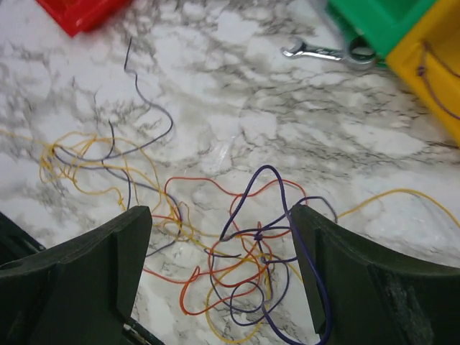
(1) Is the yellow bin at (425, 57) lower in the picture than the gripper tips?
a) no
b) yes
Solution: a
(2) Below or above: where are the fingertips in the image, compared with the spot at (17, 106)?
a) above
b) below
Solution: b
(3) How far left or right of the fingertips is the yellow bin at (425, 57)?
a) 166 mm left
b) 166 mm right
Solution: b
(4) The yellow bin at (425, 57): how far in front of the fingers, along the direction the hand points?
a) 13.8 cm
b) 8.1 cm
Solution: a
